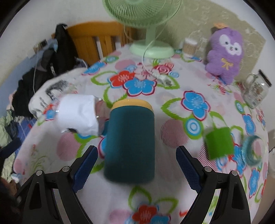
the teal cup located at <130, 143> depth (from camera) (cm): 11.7
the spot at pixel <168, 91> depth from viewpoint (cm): 23.1
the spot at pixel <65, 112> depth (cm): 12.8
